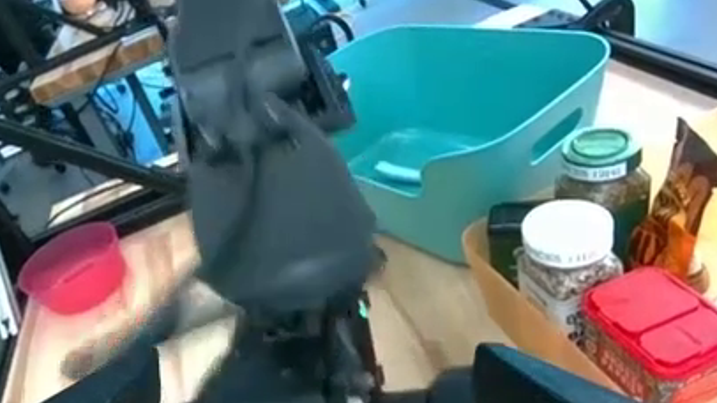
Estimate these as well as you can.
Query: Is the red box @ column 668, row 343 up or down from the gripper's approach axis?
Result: down
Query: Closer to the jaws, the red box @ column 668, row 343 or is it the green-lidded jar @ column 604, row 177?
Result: the red box
